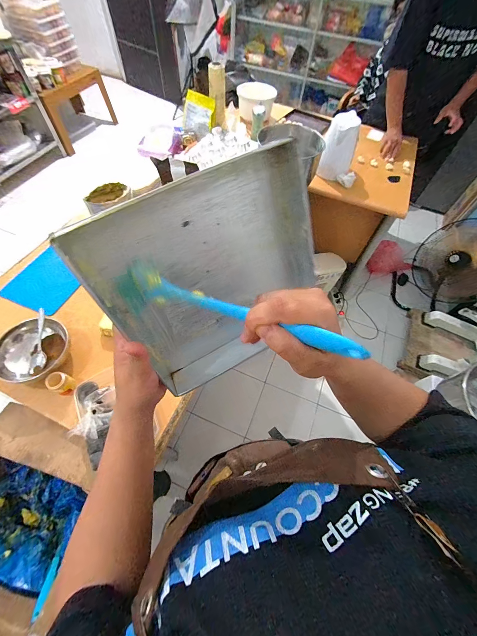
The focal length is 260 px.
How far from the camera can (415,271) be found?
5.594 feet

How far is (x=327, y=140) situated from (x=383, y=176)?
34.7cm

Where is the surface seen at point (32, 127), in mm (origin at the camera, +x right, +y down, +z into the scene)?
(-1606, -1488, 2000)

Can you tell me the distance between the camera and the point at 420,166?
79.33 inches

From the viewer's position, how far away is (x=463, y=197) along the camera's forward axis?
1774 mm

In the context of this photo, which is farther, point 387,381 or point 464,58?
point 464,58

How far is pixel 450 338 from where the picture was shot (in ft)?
4.996

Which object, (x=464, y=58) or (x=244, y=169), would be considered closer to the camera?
(x=244, y=169)

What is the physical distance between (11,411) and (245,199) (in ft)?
2.579

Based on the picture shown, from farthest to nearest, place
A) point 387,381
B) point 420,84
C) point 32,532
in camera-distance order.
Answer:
1. point 420,84
2. point 32,532
3. point 387,381

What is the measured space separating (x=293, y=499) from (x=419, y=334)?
1.724 m

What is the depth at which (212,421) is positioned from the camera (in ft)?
4.298

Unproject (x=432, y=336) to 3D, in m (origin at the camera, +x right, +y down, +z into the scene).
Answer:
(1.181, 0.112, 1.571)

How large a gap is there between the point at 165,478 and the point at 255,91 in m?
1.926

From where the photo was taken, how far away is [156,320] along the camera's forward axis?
31.6cm

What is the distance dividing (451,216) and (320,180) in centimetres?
145.7

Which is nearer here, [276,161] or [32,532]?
[276,161]

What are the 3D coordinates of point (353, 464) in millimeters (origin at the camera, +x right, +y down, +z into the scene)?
(110, 139, 248)

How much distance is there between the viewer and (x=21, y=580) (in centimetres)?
56.4

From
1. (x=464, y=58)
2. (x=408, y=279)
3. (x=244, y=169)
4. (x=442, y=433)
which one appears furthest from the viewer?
(x=408, y=279)

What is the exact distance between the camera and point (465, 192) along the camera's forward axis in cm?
177.2

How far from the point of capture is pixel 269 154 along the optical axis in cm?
26.3

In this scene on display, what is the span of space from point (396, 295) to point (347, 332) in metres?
0.578
